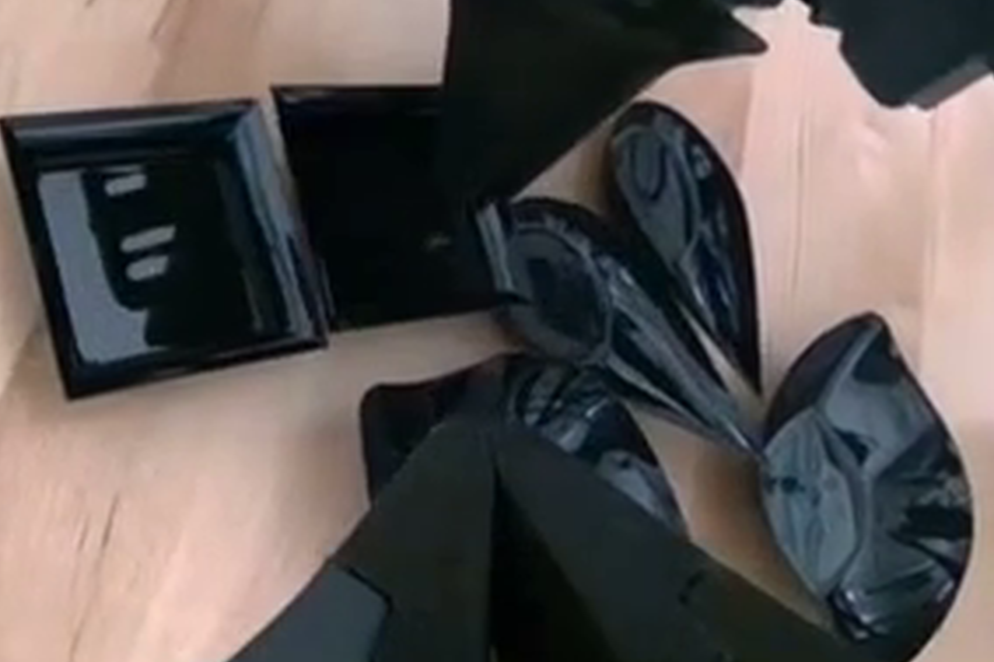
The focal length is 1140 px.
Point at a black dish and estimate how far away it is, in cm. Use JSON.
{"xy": [404, 250], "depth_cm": 28.8}
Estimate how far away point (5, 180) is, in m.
0.251
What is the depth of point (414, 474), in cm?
9.1
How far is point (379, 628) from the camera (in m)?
0.066
